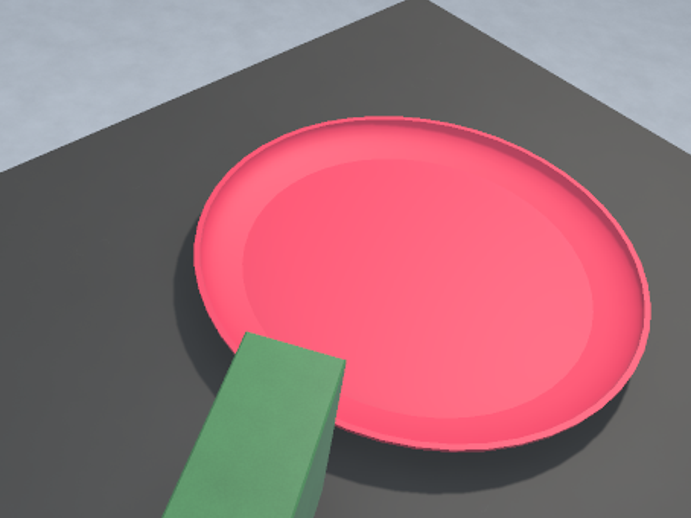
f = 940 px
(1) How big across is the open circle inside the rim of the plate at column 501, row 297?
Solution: about 23.1 cm
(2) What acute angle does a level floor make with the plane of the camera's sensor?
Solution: about 45°
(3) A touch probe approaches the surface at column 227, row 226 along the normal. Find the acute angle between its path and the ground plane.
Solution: about 68°
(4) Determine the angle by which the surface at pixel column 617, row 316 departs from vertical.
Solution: about 69°
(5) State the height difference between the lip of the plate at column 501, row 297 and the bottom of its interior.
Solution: about 1.3 cm
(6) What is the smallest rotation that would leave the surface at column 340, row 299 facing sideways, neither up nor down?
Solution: about 90°
